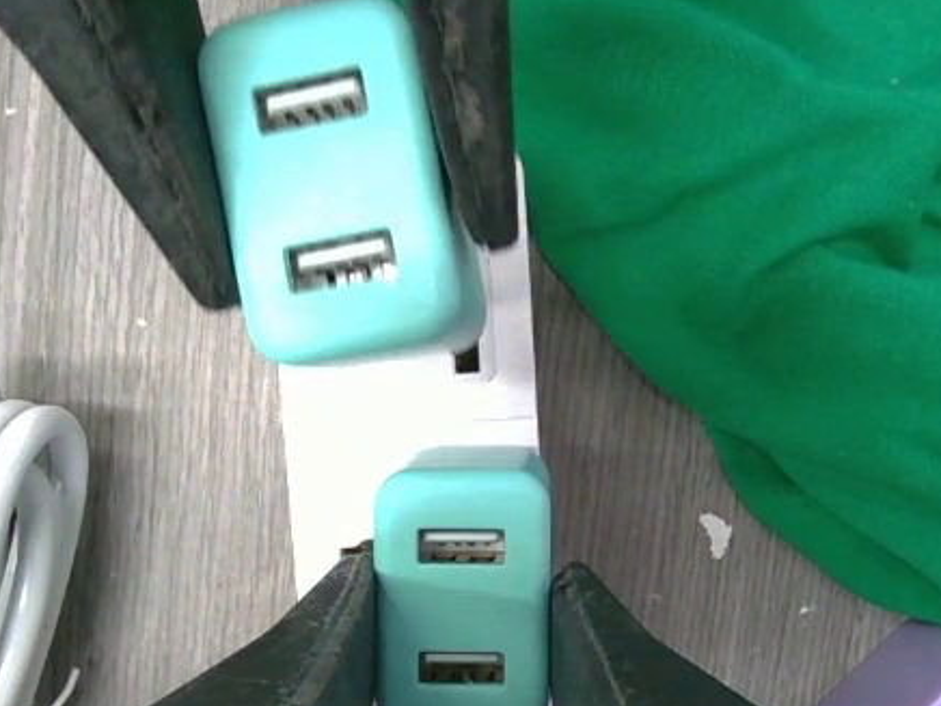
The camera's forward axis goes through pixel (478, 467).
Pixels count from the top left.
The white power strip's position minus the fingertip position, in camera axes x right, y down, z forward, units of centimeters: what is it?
(-1.7, -2.8, 2.7)
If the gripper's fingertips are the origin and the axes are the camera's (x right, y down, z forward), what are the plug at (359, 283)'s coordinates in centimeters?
(-1.0, -3.8, -4.6)
